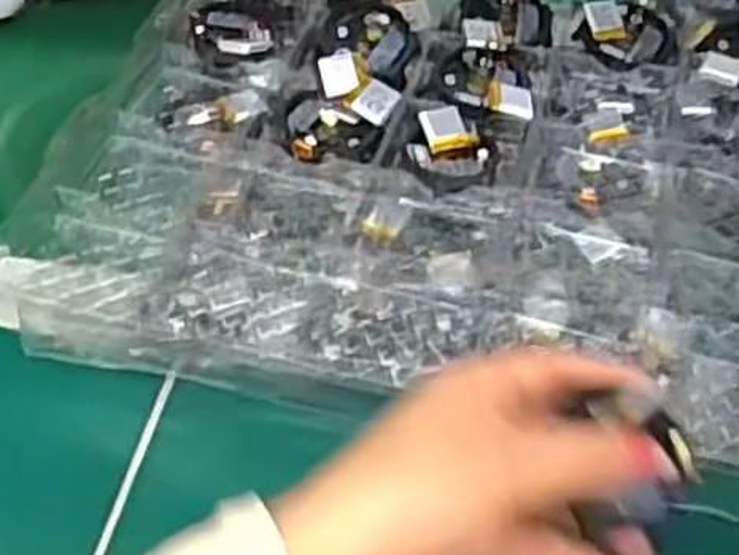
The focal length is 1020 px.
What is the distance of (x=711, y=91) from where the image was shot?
0.538 meters

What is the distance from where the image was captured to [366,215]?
0.498 meters

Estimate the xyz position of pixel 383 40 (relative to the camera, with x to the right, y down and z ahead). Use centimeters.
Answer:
(0.8, -12.9, 54.5)

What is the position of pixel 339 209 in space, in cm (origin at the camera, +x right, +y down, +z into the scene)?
(-1.4, -3.4, 50.0)

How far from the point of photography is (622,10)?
56.0 cm

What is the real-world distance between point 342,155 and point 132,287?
0.121 meters

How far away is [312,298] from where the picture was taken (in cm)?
46.5

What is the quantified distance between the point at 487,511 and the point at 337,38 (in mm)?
310

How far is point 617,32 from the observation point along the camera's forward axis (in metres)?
0.555

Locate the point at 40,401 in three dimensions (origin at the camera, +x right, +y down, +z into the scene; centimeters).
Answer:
(-18.1, 6.6, 59.2)

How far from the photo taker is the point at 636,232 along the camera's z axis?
0.498 metres

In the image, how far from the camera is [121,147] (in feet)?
1.694

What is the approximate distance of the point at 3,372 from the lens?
1.898ft

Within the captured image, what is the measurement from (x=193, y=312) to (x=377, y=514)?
18.2 cm

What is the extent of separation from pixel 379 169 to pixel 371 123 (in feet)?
0.088

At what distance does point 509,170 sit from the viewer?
20.34 inches
